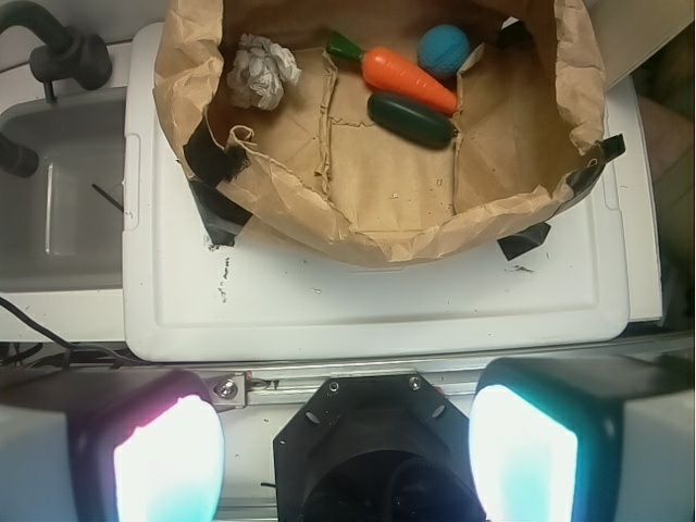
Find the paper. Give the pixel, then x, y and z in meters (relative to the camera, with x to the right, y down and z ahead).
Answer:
[262,73], at (-0.048, -0.137, 0.249)

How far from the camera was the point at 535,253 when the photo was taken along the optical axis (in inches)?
11.29

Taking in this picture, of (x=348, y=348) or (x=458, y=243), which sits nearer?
(x=458, y=243)

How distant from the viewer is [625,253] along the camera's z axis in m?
0.286

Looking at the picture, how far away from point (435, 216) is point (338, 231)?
15.3 cm

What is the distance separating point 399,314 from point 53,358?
0.997ft

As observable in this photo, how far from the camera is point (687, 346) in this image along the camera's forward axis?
278mm

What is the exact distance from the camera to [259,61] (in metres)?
0.245

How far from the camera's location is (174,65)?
7.50 inches

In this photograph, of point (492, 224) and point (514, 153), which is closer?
point (492, 224)

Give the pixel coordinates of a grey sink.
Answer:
(54, 208)

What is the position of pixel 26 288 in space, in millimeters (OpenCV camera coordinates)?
(-279, 20, 308)

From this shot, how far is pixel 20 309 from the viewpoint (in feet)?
1.001

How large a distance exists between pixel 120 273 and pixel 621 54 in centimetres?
45.8

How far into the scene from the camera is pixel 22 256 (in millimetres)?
323

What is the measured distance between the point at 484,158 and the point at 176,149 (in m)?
0.232

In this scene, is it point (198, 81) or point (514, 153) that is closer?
point (198, 81)

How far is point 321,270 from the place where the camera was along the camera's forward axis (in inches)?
11.34

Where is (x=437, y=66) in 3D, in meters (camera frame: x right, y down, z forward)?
(0.082, -0.153, 0.269)
